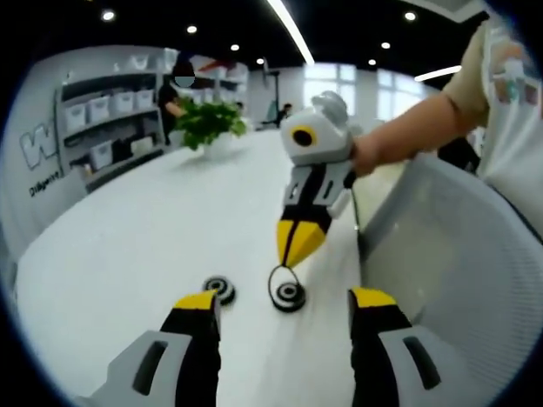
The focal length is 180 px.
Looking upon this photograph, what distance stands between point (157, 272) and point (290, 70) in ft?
18.210

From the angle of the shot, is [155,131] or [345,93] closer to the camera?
[155,131]

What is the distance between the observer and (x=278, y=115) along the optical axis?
79.57 inches

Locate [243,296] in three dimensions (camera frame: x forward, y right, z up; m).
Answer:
(0.223, -0.039, -0.123)

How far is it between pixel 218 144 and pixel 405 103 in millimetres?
5372

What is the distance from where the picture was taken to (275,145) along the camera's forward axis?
106.6 cm

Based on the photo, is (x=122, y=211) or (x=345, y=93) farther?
(x=345, y=93)

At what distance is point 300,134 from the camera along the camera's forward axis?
18.9 cm

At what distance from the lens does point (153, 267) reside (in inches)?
10.32

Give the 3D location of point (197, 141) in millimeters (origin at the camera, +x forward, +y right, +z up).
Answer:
(777, -346, 288)

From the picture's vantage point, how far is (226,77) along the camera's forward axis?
3.124m

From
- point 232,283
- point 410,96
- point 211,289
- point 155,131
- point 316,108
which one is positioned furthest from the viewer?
point 410,96

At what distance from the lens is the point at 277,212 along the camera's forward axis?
404 millimetres

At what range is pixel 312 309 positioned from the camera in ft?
0.655

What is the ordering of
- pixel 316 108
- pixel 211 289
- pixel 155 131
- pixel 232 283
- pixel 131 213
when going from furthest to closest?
pixel 155 131 → pixel 131 213 → pixel 232 283 → pixel 211 289 → pixel 316 108

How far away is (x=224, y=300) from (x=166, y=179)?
0.628 m

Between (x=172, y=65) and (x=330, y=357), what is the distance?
3.082m

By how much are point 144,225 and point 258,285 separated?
33.1 cm

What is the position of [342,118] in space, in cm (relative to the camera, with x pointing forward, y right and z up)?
(18.1, 7.8, 9.6)

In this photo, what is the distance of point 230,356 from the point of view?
0.148 metres

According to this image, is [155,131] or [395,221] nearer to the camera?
[395,221]

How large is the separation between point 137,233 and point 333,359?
0.448 metres

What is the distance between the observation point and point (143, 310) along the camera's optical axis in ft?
0.605
